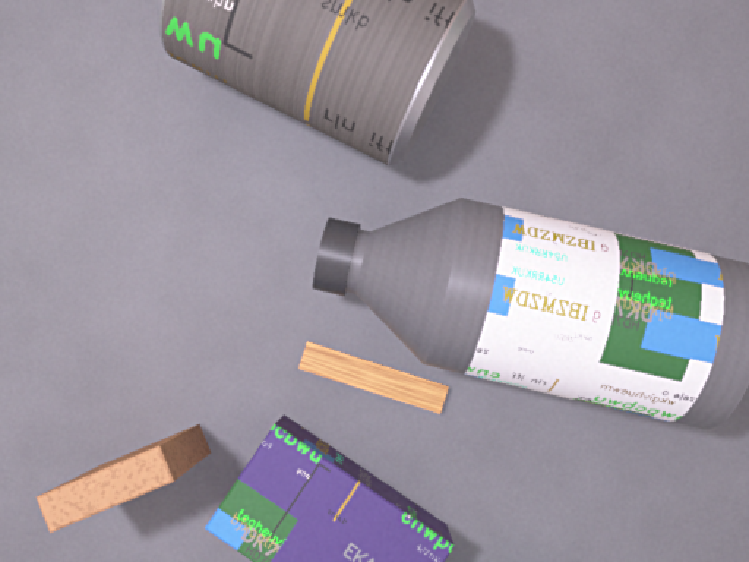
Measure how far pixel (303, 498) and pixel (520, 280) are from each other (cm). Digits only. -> 12.1
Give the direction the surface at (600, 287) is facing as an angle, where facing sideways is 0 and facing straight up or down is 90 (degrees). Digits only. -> 77
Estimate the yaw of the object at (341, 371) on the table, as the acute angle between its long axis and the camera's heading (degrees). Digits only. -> 73
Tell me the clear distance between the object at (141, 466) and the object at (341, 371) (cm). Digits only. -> 5.0
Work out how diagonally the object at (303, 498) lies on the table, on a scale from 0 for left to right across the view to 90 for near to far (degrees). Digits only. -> 34
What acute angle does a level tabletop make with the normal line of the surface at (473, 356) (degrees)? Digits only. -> 38
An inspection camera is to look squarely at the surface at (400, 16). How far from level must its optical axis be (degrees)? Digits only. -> 80
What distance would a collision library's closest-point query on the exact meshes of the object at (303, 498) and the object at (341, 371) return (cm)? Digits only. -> 2.1
